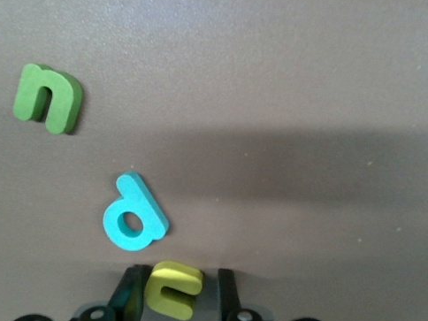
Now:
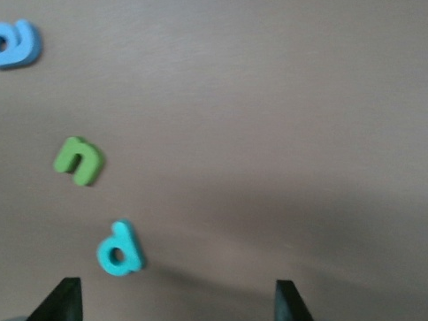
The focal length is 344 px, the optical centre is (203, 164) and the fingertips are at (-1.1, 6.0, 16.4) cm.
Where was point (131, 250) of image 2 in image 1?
[148, 211]
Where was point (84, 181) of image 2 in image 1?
[61, 127]
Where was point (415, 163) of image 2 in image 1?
out of view
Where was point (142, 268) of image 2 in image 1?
[167, 233]
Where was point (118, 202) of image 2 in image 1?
[115, 150]
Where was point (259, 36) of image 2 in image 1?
out of view
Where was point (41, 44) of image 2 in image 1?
out of view
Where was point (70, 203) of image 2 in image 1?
[50, 164]
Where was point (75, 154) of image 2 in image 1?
[40, 87]
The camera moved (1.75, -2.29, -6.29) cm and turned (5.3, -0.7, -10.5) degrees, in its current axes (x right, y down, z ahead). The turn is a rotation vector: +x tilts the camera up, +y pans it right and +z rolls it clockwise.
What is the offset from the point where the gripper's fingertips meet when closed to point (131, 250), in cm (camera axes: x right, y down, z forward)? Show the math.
Same point in image 1: (148, 211)
Lens distortion: small
Without the rotation = (148, 211) rotated by (-5.3, 0.7, 10.5) degrees = (141, 233)
Shift in y = 233 - 250 = -17 px
Pixels from centre = 233 - 164 = 69 px
Depth = (focal length * move down - pixels from centre * move ahead) / shift = (344 * (-2.29) - 69 * (-6.29)) / (-17) = (-787.76 - (-434.01)) / (-17) = -353.75 / (-17) = 20.8 cm
Right of the camera = (x - centre x) * depth / focal length = (131 - 203) * 20.8 / 344 = -4.4 cm
Down from the camera = (y - centre y) * depth / focal length = (250 - 164) * 20.8 / 344 = 5.2 cm
Offset = (right, down, depth) - fingertips = (-4.4, 5.2, 20.8) - (-1.1, 6.0, 16.4) = (-3.3, -0.8, 4.4) cm
Between the fingers? no
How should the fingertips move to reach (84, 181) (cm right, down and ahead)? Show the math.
Same point in image 1: (61, 127)
Lens distortion: small
Without the rotation = (61, 127) rotated by (-5.3, 0.7, 10.5) degrees = (73, 134)
Shift in y = 134 - 181 = -47 px
Pixels from centre = 134 - 164 = -30 px
Depth = (focal length * move down - pixels from centre * move ahead) / shift = (344 * (-2.29) - (-30) * (-6.29)) / (-47) = (-787.76 - 188.7) / (-47) = -976.46 / (-47) = 20.8 cm
Right of the camera = (x - centre x) * depth / focal length = (84 - 203) * 20.8 / 344 = -7.2 cm
Down from the camera = (y - centre y) * depth / focal length = (181 - 164) * 20.8 / 344 = 1.0 cm
Offset = (right, down, depth) - fingertips = (-7.2, 1.0, 20.8) - (-1.1, 6.0, 16.4) = (-6.1, -5.0, 4.4) cm
Between the fingers? no
